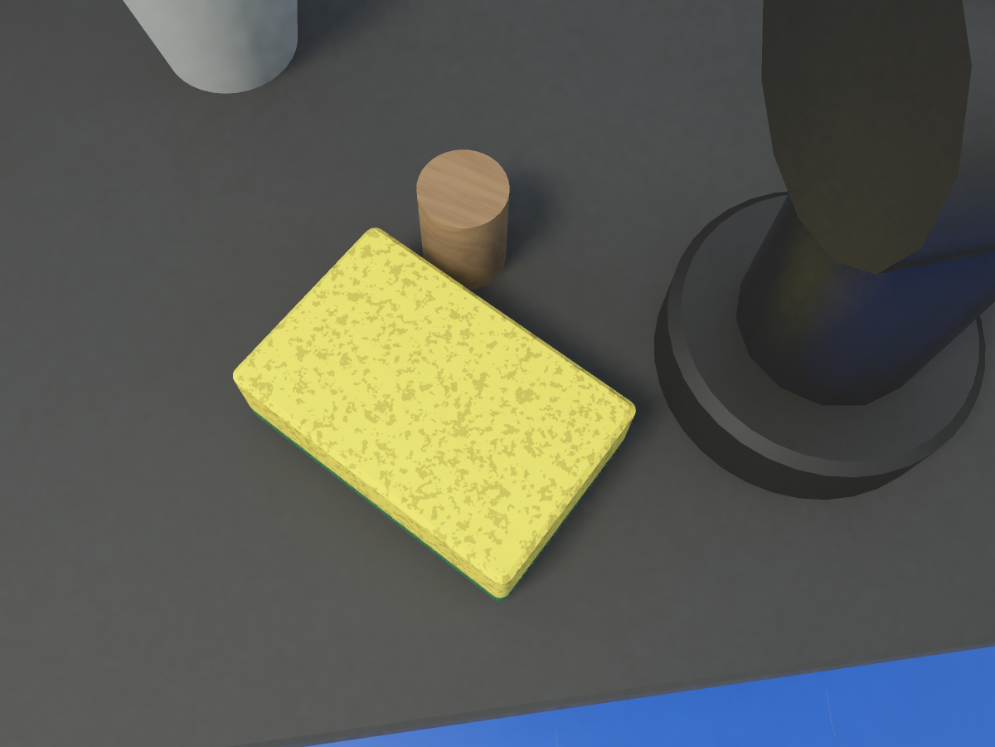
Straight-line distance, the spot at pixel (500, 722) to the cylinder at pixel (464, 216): 36.5 in.
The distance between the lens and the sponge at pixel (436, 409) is 12.1 in.
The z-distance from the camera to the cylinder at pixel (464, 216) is 12.7 in.
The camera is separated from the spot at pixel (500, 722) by 44.3 in.
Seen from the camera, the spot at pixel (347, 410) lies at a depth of 12.1 in.
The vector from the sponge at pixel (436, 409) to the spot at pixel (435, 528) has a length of 1.5 in.
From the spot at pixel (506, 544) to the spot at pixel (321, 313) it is 3.9 in.
